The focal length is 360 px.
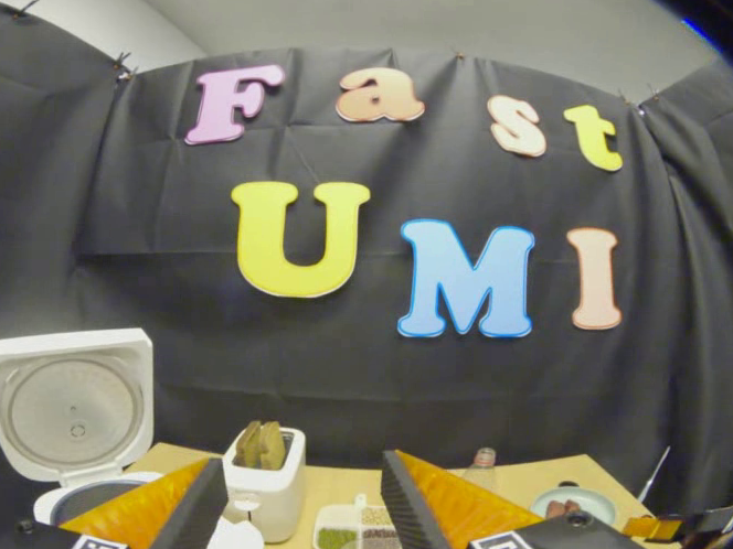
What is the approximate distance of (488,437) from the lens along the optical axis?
0.859m

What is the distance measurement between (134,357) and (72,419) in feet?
0.479

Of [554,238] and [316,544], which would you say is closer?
[316,544]

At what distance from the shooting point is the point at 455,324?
88.5cm

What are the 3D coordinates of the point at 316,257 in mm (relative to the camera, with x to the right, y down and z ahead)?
(-129, -51, 906)

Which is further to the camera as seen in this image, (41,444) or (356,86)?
(356,86)

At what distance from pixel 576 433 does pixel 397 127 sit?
3.760 feet

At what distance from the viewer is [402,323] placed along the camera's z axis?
88.9cm

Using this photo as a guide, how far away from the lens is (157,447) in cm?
77.9

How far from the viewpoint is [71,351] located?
311 mm

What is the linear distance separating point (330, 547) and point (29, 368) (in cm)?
57.9

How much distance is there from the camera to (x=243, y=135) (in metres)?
0.936

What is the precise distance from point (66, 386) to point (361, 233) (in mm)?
759

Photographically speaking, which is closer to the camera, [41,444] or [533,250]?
[41,444]

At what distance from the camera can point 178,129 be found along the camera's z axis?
92.5cm

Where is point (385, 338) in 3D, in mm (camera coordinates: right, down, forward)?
(52, 185, 884)

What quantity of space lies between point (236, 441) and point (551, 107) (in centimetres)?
134.9

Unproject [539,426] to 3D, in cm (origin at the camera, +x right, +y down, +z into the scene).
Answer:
(52.8, 47.0, 85.2)

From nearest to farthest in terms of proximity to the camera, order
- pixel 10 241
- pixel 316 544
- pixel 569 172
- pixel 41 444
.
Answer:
pixel 41 444
pixel 316 544
pixel 10 241
pixel 569 172

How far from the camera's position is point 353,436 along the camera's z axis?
2.845ft

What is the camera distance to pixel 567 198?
887mm

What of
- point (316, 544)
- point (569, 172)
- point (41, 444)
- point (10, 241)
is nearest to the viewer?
point (41, 444)

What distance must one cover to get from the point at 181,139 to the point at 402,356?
986mm
